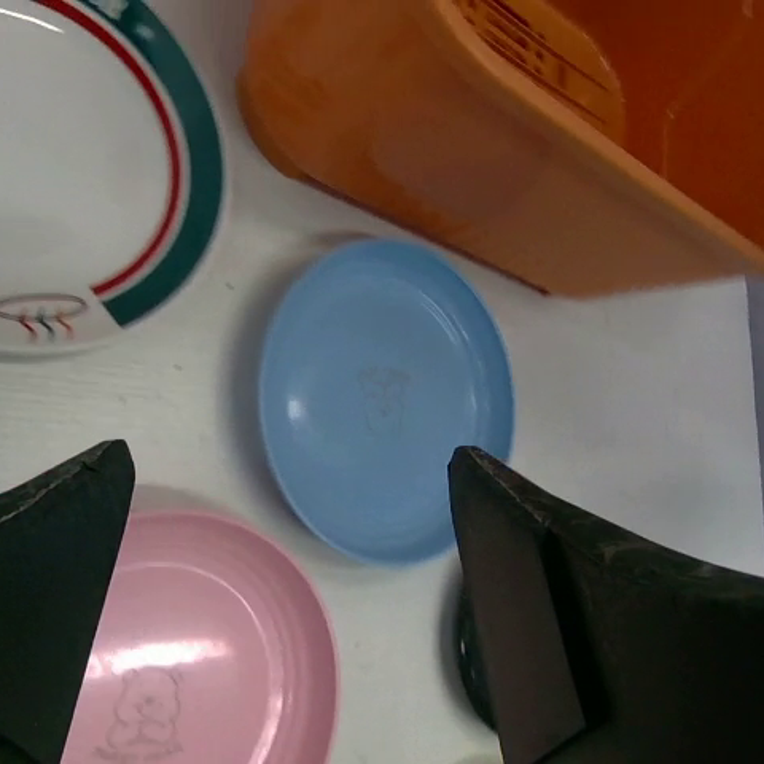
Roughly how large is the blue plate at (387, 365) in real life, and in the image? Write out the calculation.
Physical span: about 20.0 cm
Edges: (386, 241), (386, 564)
Apparent span = 564 - 241 = 323 px
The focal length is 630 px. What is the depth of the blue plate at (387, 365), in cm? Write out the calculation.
Depth = focal length * physical span / apparent span = 630 * 20.0 / 323 = 39.0 cm
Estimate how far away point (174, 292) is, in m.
0.31
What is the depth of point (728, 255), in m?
0.36
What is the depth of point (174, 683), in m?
0.31
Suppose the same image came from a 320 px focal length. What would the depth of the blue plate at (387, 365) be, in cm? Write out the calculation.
Depth = focal length * physical span / apparent span = 320 * 20.0 / 323 = 19.8 cm
